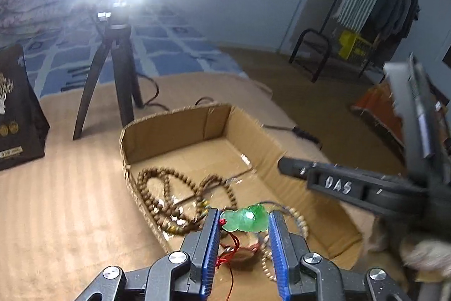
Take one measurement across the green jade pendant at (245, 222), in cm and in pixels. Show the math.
Physical size ≈ 1.4 cm
Endpoints: (242, 208), (248, 232)
Size in pixels = √((248 − 242)² + (232 − 208)²) = 25 px
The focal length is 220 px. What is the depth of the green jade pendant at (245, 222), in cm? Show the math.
Depth = focal length × physical size ÷ size in pixels = 220 × 1.4 ÷ 25 = 12.3 cm
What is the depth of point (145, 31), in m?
0.659
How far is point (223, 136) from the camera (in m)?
0.343
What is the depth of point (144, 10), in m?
0.898
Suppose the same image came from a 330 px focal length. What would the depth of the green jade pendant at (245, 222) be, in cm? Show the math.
Depth = focal length × physical size ÷ size in pixels = 330 × 1.4 ÷ 25 = 18.5 cm
